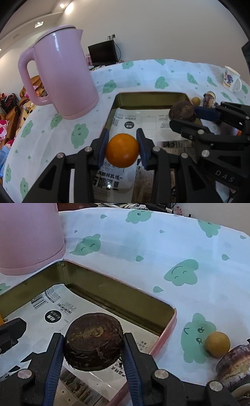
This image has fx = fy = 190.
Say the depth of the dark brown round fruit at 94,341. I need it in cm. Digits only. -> 10.5
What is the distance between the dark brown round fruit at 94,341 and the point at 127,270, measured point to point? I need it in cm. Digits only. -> 19.1
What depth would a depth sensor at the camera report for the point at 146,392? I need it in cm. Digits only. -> 7.4
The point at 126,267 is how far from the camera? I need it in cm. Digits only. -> 28.8
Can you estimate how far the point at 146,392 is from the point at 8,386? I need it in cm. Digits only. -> 5.8
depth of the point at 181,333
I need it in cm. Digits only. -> 19.6
